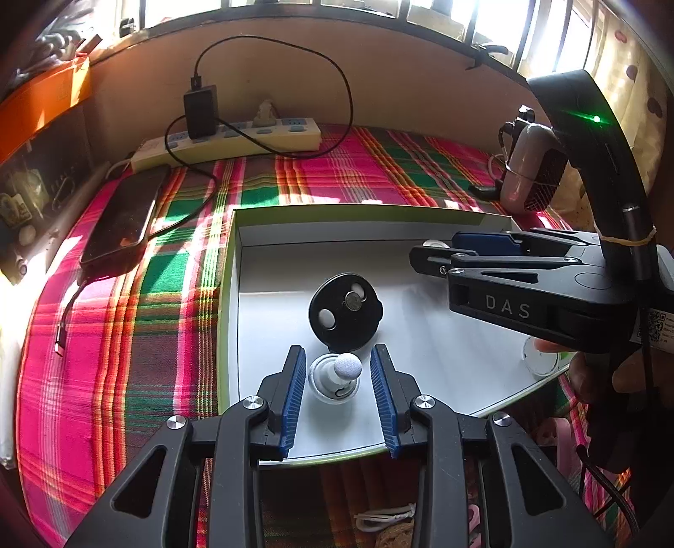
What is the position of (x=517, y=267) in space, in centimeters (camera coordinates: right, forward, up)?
(8.3, 9.8, 0.9)

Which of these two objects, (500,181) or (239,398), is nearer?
(239,398)

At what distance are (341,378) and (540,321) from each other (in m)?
0.085

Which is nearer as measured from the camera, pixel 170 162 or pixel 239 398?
pixel 239 398

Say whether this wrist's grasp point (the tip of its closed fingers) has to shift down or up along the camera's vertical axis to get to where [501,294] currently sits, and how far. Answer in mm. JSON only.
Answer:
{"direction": "up", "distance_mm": 32}

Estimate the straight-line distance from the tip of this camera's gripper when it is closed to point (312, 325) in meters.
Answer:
0.019

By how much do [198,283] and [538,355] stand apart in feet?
0.800

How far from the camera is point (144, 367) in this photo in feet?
0.392

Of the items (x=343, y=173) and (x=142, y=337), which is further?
(x=343, y=173)

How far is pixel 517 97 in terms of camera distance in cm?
34.5

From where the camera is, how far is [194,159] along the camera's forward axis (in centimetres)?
25.6

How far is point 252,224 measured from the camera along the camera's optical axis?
0.165 metres

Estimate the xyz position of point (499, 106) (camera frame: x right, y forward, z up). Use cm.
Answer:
(34.2, 36.5, 37.9)

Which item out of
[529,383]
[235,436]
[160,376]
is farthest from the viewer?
[529,383]

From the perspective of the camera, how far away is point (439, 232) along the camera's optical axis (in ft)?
0.671

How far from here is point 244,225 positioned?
0.539 feet

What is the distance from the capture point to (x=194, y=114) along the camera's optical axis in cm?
23.1

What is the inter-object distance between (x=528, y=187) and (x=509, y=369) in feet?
0.759

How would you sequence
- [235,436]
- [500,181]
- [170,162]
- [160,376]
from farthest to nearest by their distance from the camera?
[500,181]
[170,162]
[160,376]
[235,436]

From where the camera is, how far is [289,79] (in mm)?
301

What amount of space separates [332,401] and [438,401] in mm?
56

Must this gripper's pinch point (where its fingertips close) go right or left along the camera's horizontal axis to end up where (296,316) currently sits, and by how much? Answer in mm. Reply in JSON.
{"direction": "left", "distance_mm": 24}

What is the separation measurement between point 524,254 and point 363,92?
371 millimetres

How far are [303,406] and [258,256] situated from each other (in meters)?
0.106

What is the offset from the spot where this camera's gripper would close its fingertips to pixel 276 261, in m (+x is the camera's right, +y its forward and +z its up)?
(-0.041, 0.045, 0.052)

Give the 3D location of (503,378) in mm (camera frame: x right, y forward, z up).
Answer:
(113, 142, -63)

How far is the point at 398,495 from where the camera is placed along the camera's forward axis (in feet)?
0.322
